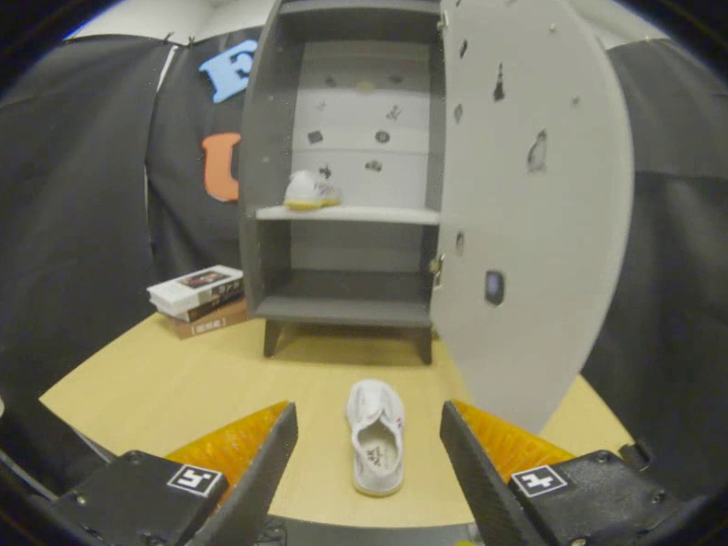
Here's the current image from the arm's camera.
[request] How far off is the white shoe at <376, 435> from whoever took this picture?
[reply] Approximately 32.5 cm
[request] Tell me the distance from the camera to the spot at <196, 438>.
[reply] Approximately 32.1 cm
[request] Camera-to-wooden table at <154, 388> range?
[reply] Approximately 41.7 cm
